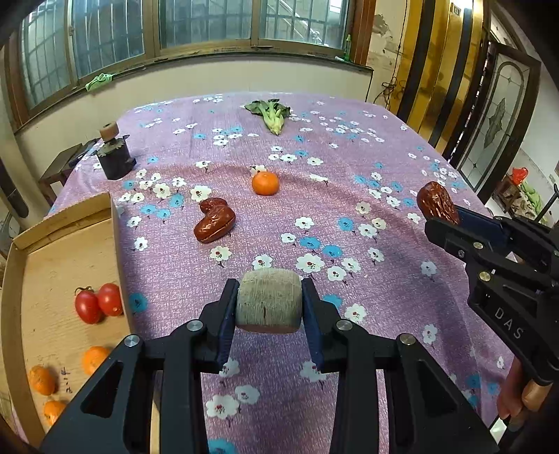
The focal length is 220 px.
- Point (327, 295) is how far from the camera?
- Roughly 194 millimetres.
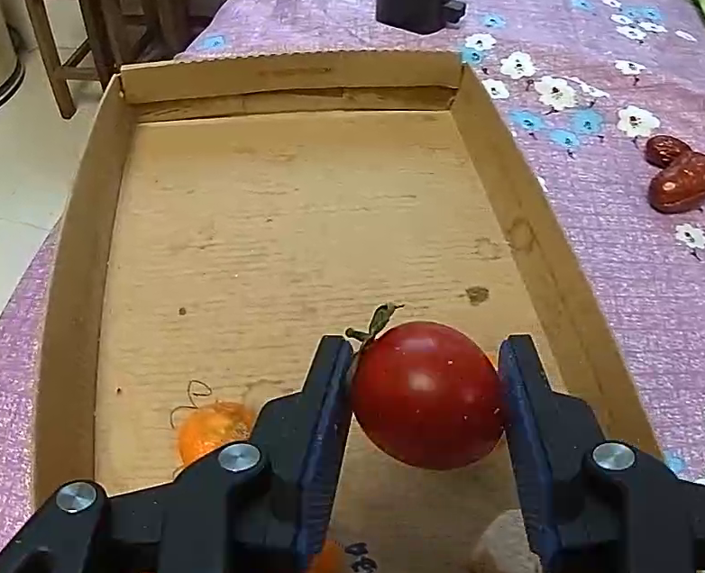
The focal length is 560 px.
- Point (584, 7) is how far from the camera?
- Roughly 418 millimetres.
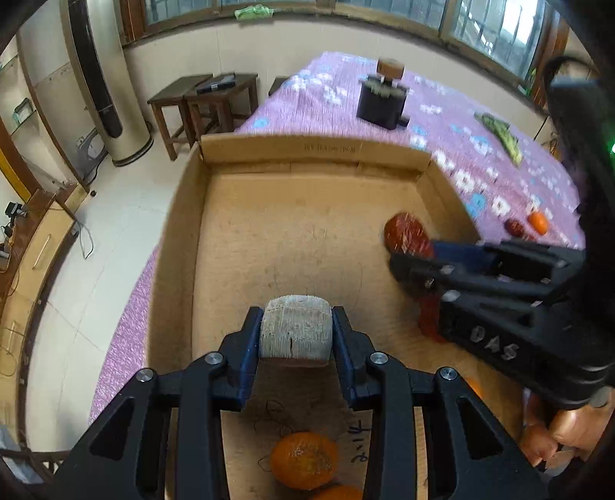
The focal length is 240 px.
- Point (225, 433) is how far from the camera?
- Roughly 96 millimetres.
